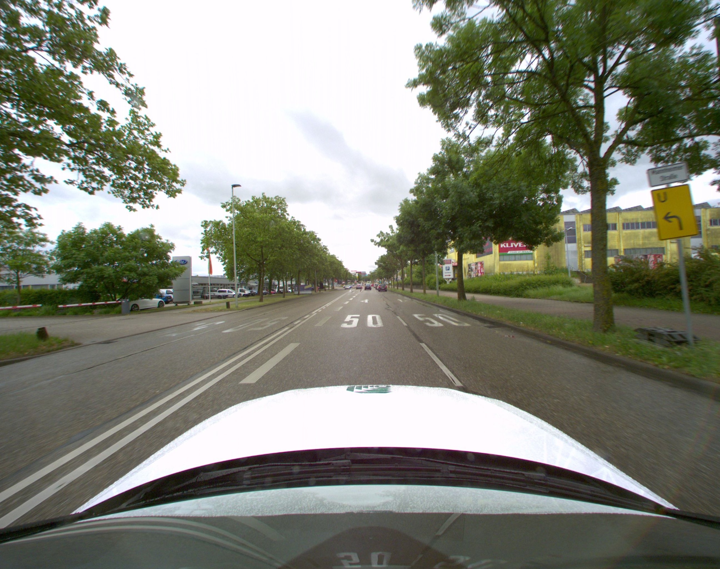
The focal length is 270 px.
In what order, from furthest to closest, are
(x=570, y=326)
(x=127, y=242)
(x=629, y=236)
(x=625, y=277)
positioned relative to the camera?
(x=629, y=236)
(x=127, y=242)
(x=625, y=277)
(x=570, y=326)

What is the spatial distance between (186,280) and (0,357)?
19891 millimetres

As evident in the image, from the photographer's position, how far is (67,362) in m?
6.57

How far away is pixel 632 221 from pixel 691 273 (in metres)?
49.3

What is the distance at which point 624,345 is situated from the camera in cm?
526

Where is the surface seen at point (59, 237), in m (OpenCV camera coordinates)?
(-21.44, -3.13, 18.88)

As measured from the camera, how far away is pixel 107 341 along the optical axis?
9688mm

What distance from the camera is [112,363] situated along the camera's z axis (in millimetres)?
6132

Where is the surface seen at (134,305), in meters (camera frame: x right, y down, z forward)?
(-19.42, 1.90, 22.70)

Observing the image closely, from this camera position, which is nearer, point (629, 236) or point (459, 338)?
point (459, 338)

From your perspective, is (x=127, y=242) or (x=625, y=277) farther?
(x=127, y=242)

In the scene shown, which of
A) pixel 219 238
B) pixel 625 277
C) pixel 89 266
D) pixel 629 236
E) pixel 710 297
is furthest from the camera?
pixel 629 236

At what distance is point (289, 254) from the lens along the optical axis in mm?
31811

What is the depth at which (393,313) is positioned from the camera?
45.9 feet

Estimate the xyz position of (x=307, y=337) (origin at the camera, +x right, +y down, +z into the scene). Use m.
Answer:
(-1.66, 1.57, 7.79)

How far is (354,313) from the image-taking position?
14197 millimetres

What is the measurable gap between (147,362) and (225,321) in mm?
7715

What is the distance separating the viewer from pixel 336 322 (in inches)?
435

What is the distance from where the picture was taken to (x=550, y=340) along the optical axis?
22.8ft

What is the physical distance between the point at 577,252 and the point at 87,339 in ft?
192

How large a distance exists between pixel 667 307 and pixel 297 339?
45.0 feet

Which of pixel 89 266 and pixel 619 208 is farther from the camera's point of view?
pixel 619 208

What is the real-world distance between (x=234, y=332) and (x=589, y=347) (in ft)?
33.2
